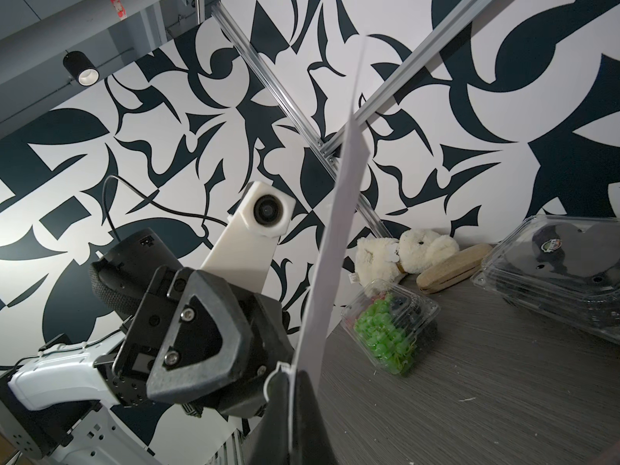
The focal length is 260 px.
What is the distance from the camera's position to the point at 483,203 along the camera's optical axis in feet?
1.99

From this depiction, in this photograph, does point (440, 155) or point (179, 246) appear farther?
point (179, 246)

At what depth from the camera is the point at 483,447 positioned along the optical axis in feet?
1.09

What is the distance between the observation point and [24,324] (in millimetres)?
567

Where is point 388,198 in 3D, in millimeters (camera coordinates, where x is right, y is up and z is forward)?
(238, 98, 824)

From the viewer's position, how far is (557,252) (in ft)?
1.23

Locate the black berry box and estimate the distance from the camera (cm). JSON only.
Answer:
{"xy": [588, 277], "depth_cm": 32.2}

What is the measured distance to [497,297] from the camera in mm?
490

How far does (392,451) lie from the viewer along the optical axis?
399mm

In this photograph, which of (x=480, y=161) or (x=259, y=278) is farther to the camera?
(x=480, y=161)

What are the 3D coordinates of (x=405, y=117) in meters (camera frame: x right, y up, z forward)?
(0.214, 0.242, 0.606)

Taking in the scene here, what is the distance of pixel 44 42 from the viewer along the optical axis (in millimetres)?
1525

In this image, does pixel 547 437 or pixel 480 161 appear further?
pixel 480 161

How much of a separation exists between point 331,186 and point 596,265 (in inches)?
25.58

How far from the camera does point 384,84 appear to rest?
1.818 ft

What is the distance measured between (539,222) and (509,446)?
30.7cm

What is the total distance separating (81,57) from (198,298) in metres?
2.54

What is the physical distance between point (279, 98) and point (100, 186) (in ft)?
1.84
